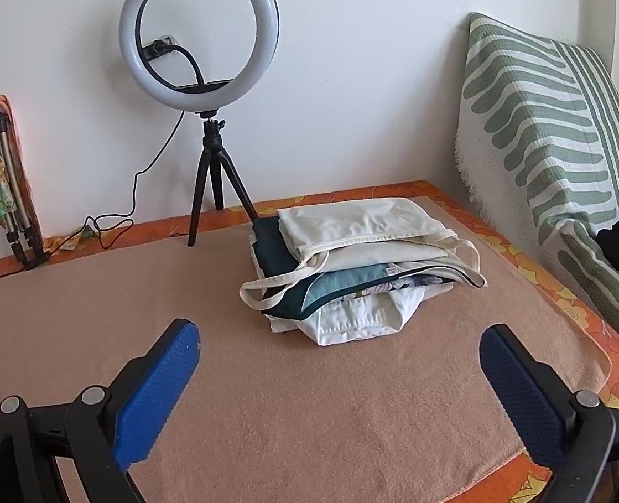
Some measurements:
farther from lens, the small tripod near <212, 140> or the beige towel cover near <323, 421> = small tripod
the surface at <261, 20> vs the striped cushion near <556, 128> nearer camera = surface at <261, 20>
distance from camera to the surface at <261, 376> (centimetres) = 31.8
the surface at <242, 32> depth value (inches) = 19.6
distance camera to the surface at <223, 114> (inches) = 22.6
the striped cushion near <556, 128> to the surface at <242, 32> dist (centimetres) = 64.3
